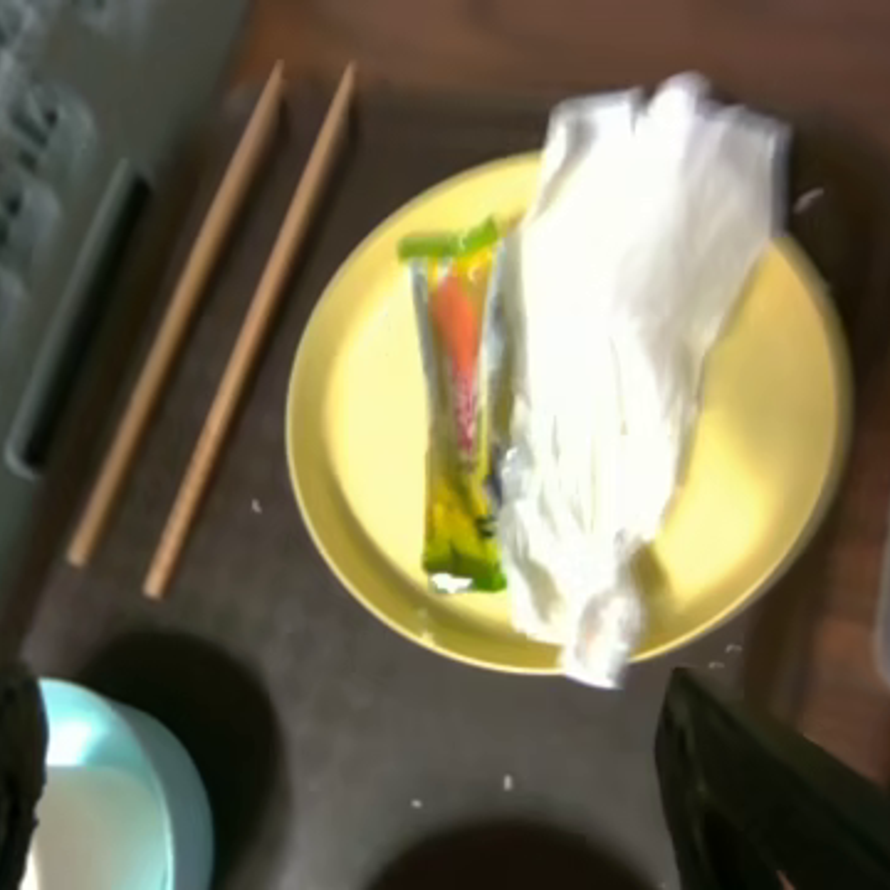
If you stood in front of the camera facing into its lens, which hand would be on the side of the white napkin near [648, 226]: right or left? left
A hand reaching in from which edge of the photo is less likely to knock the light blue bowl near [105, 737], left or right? right
